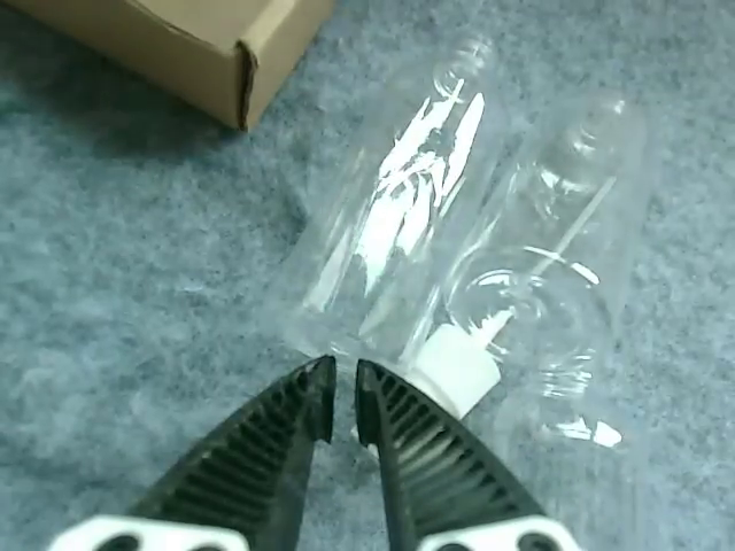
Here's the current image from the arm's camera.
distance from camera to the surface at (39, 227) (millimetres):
134
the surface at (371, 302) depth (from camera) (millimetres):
152
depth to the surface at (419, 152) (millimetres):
170
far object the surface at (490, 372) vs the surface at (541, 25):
surface at (541, 25)
